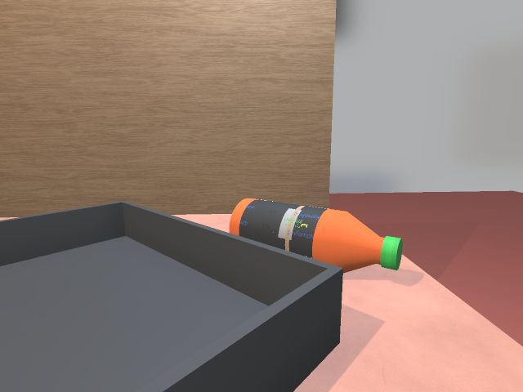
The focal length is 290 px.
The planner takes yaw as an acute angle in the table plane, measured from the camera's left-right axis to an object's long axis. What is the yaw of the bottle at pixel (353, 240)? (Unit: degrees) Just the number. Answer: 35
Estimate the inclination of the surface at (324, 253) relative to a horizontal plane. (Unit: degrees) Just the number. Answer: 87
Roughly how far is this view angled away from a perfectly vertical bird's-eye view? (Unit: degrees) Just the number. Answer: 79
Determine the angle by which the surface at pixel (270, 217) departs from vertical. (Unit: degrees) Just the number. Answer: 42
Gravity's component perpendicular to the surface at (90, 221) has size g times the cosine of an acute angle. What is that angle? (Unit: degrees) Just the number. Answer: 90
